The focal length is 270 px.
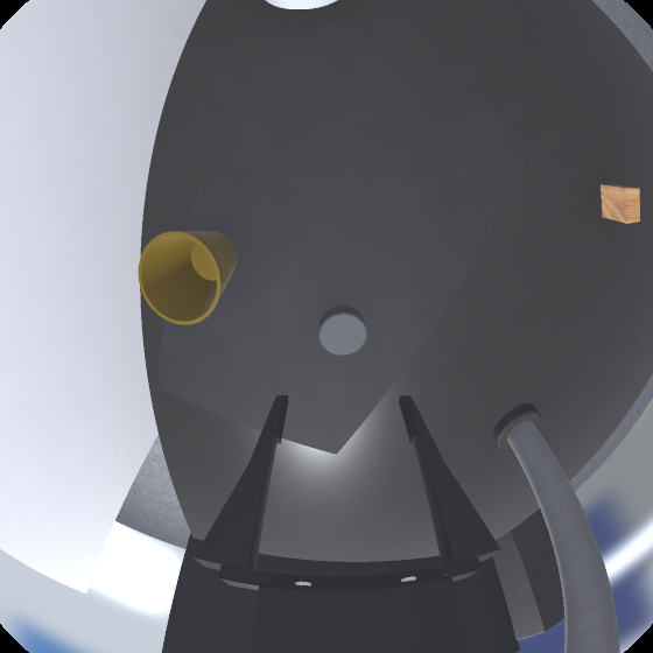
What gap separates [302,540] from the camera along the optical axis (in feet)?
1.83

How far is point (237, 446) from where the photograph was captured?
0.37 meters

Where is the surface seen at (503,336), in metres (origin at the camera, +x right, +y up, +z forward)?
(0.219, -0.012, 0.293)

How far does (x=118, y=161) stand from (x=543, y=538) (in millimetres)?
1824

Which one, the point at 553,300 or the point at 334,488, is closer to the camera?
the point at 553,300

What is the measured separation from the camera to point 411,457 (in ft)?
1.28

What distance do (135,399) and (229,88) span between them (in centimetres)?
88.9

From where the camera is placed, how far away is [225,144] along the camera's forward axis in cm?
20.1

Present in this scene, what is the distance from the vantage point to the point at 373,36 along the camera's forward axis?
151 millimetres

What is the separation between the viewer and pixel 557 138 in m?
0.18

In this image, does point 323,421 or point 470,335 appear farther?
point 323,421

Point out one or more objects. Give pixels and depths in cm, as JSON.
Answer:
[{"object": "cube", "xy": [610, 206], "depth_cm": 19.3}, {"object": "cylinder", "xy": [342, 330], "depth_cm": 26.3}, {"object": "cup", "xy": [185, 274], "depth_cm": 23.7}]

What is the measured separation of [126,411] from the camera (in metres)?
0.67

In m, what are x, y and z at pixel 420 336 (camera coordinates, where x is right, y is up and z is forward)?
(0.103, -0.011, 0.291)

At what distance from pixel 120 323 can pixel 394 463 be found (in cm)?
72.1

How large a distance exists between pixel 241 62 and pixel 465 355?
40.0cm

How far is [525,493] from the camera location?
517mm

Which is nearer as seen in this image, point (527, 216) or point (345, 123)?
point (345, 123)
